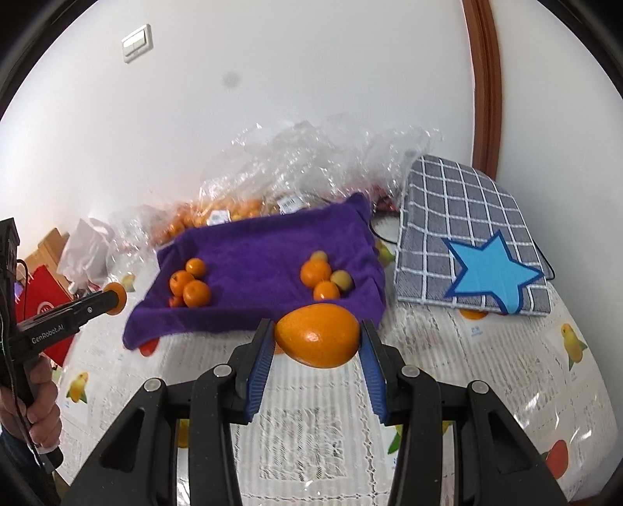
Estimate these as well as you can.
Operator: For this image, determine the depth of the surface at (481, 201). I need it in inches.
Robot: 13.4 inches
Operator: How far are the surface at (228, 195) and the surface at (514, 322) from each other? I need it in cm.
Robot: 56.2 centimeters
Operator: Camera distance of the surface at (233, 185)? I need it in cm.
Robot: 48.2 centimeters
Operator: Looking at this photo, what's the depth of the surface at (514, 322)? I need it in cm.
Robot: 22.1 centimeters
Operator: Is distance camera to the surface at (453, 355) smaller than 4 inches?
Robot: no
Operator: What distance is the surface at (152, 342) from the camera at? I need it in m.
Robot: 0.277 meters
